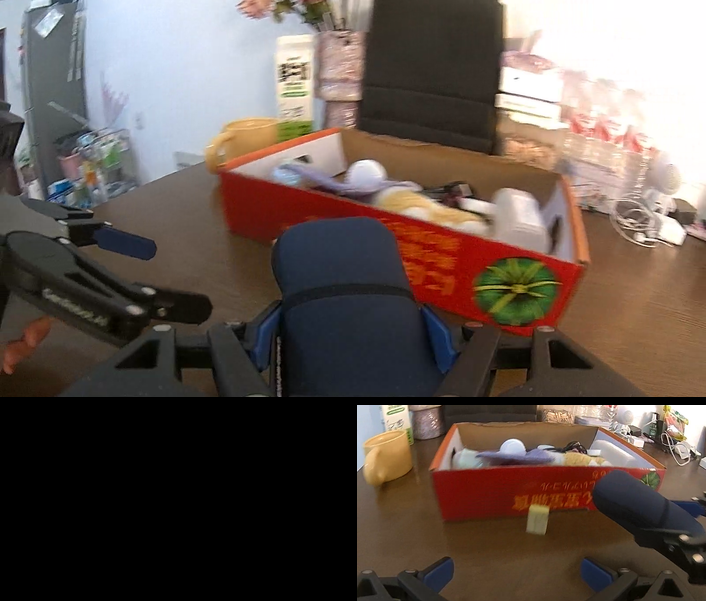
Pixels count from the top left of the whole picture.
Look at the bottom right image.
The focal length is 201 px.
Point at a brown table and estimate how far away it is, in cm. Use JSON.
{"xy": [385, 545], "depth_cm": 19.9}
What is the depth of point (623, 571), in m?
0.092
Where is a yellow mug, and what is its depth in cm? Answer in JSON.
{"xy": [385, 460], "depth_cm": 29.1}
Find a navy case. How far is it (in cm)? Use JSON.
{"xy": [639, 503], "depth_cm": 14.6}
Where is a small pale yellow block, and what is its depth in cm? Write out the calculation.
Location: (537, 519)
Edges: (527, 518), (547, 521)
Span in the image = √((547 − 527)² + (521 − 518)²) = 20 px
True span ≈ 2.3 cm
Depth = focal length × true span ÷ span in the image = 201 × 2.3 ÷ 20 = 23.1 cm
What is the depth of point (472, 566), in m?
0.188
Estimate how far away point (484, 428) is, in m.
0.386
